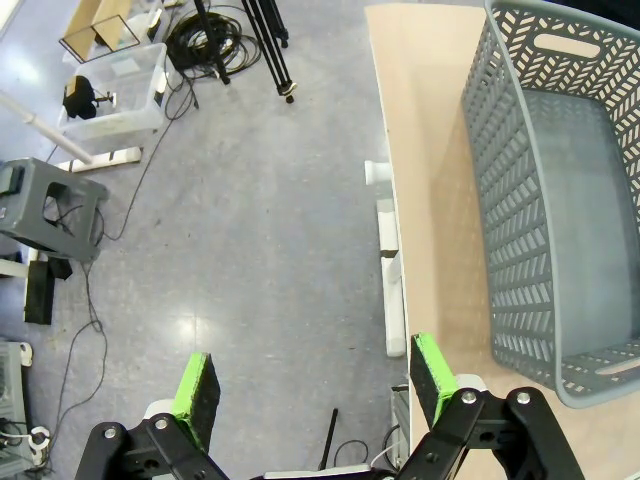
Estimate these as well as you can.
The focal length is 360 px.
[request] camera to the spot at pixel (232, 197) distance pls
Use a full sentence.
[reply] Along the camera's viewing axis, the spot at pixel (232, 197) is 1264mm out.
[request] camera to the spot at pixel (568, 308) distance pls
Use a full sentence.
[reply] Along the camera's viewing axis, the spot at pixel (568, 308) is 283mm out.
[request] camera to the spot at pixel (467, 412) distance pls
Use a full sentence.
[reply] Along the camera's viewing axis, the spot at pixel (467, 412) is 87mm out.
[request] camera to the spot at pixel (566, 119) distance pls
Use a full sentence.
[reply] Along the camera's viewing axis, the spot at pixel (566, 119) is 317mm out.
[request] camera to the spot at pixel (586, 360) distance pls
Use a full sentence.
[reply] Along the camera's viewing axis, the spot at pixel (586, 360) is 245mm out.
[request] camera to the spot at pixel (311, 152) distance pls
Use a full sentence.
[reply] Along the camera's viewing axis, the spot at pixel (311, 152) is 1269mm out.
